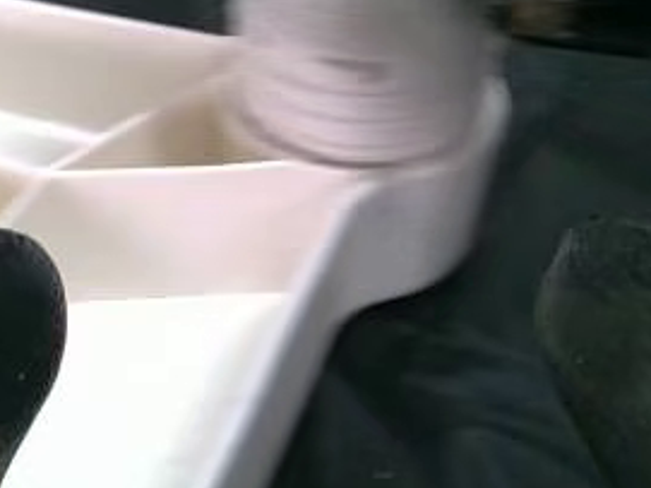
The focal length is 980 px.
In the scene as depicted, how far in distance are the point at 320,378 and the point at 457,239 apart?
4.3cm

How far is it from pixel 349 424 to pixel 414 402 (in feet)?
0.047

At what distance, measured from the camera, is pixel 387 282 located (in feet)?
0.697

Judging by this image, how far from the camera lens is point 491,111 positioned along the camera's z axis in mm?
207

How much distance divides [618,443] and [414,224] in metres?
0.115

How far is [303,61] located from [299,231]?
0.034 meters

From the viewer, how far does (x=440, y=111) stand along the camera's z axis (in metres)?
0.188

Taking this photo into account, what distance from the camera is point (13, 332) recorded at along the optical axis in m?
0.084

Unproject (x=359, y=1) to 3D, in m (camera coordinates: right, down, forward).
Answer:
(0.005, -0.041, 0.167)

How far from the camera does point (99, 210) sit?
0.592ft

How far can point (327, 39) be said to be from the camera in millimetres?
174

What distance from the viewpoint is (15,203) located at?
177 mm

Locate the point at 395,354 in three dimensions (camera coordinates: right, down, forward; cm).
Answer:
(1.4, 2.4, 21.4)

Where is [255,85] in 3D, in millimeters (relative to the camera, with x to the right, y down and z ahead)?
(-14, -31, 188)

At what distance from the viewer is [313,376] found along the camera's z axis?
7.97 inches

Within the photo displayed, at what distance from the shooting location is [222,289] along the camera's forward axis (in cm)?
19.4

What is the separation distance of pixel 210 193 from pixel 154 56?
0.042 meters
